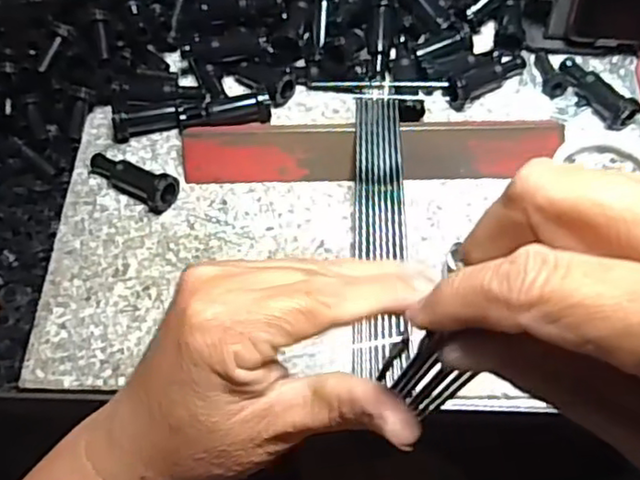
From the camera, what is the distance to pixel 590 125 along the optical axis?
19.03 inches

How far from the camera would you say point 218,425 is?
0.21 m

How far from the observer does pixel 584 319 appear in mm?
139

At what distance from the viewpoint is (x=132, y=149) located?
486mm

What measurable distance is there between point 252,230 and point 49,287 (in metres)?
0.14

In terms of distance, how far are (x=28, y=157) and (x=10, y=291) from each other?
9.8cm

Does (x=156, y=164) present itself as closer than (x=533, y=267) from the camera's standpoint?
No

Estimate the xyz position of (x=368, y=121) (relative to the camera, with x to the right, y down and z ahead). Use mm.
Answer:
(33, -81, 449)

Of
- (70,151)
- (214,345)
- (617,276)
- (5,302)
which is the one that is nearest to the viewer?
(617,276)

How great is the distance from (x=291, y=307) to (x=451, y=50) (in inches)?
13.55

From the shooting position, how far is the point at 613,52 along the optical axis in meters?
0.51

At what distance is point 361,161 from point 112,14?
22.8 cm

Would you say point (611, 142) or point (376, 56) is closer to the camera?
point (611, 142)

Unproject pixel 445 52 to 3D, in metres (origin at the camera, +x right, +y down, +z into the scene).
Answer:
(0.094, -0.140, 0.491)

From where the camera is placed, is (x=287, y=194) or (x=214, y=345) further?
(x=287, y=194)

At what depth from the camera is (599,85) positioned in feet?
1.55

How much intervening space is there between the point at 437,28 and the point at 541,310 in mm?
409

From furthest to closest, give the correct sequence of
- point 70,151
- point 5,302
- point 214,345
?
point 70,151 → point 5,302 → point 214,345

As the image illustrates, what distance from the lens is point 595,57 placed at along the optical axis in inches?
20.07

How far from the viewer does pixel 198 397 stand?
0.21m

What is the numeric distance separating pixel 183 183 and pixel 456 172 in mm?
192

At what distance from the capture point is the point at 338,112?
49.5 centimetres

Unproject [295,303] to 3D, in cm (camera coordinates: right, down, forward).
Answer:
(-0.8, 2.1, 21.3)
